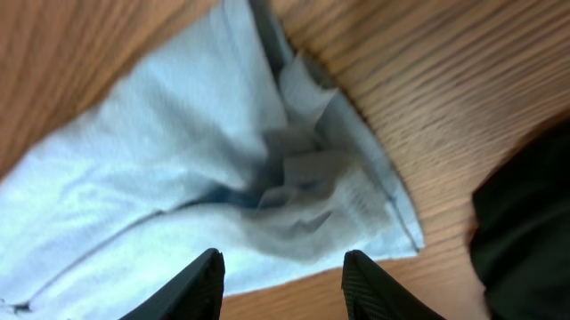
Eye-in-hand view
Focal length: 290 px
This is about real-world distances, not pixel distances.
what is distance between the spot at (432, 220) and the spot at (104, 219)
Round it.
Approximately 21cm.
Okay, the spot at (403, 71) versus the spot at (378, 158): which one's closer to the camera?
The spot at (403, 71).
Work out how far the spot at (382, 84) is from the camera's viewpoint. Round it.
Approximately 12cm.
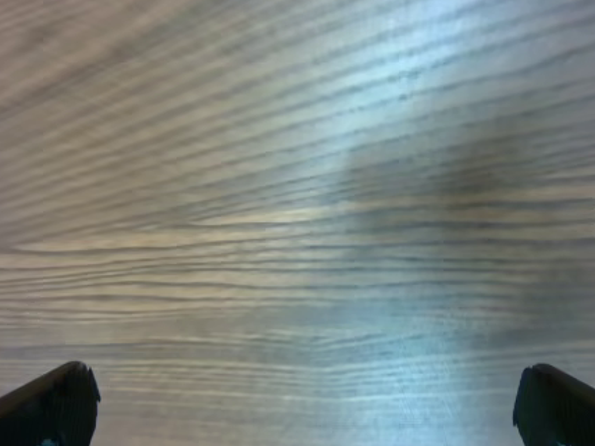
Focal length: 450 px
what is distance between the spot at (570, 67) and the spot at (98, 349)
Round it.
Approximately 31cm.
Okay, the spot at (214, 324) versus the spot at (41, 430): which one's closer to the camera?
The spot at (41, 430).
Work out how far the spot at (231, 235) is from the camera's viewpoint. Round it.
Approximately 25cm.
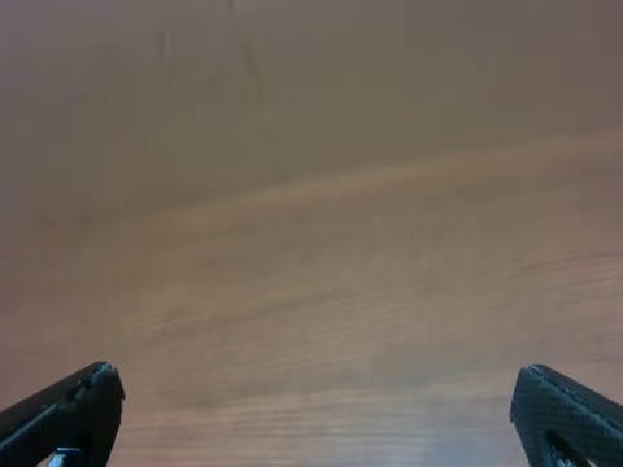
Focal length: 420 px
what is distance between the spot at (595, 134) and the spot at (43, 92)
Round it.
Approximately 76cm.
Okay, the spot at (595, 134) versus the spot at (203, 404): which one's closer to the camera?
The spot at (203, 404).
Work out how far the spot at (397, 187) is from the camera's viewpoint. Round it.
Approximately 57cm.
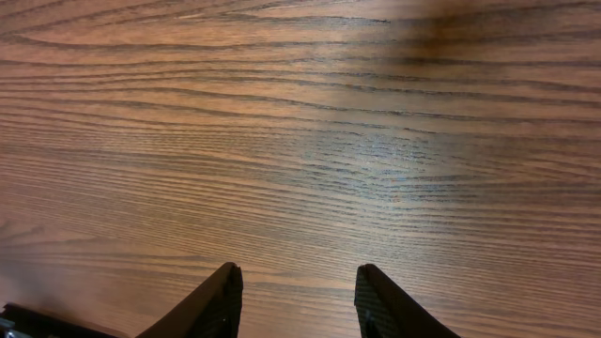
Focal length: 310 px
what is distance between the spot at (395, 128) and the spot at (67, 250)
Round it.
Approximately 34cm.
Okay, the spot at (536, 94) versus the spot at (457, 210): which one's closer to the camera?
The spot at (536, 94).
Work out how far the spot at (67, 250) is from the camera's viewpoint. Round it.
Approximately 30cm.
